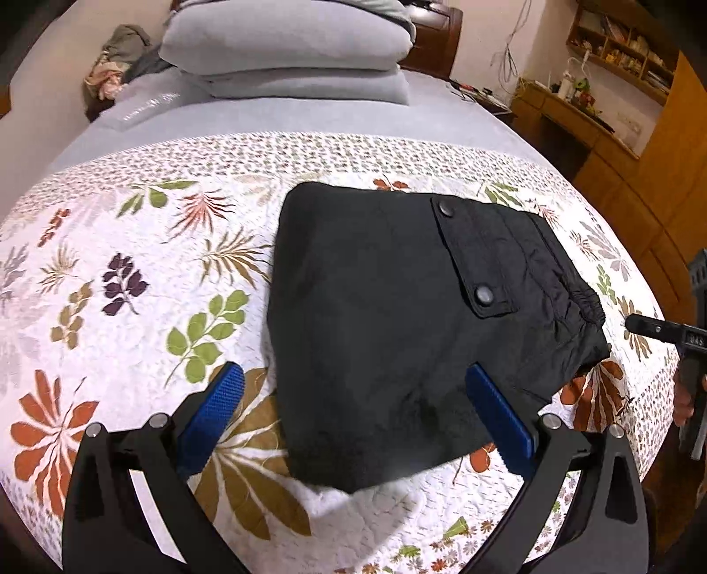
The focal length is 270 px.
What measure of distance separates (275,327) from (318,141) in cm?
40.8

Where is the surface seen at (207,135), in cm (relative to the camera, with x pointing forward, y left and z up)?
(42.1, 29.4, 31.0)

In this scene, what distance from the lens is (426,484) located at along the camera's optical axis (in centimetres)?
16.1

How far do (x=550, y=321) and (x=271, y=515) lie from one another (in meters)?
0.268

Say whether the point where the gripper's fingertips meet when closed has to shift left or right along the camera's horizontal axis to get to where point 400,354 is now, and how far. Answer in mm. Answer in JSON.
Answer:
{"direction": "right", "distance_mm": 28}

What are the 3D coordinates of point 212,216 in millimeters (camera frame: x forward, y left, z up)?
(296, 176, 91)

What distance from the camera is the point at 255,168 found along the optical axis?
0.374 meters

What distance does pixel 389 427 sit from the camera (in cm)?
13.2

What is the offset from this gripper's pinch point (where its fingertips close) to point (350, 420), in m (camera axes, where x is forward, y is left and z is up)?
(0.004, 0.002, -0.035)

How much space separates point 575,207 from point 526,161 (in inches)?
7.97

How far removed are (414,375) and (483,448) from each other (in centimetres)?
11.1

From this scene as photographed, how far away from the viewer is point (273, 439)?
0.554 ft

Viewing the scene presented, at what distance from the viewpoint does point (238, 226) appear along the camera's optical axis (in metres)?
0.295

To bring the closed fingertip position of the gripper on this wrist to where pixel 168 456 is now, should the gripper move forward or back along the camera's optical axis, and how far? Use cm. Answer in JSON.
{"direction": "back", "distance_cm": 8.1}

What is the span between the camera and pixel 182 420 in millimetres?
66

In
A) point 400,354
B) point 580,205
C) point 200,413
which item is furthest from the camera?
point 580,205

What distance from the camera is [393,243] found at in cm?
20.9

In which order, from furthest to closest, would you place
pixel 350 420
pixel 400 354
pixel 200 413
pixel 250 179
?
1. pixel 250 179
2. pixel 400 354
3. pixel 350 420
4. pixel 200 413

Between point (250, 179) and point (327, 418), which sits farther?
point (250, 179)

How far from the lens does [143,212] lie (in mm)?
278

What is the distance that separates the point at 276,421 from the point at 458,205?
9.64 inches

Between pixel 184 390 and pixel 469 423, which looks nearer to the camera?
pixel 469 423

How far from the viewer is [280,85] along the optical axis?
608mm

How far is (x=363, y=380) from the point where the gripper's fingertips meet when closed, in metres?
0.026

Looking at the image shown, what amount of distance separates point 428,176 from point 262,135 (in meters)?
0.324

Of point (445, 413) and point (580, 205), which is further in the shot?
point (580, 205)

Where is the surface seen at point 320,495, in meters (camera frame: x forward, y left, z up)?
(0.149, 0.024, -0.143)
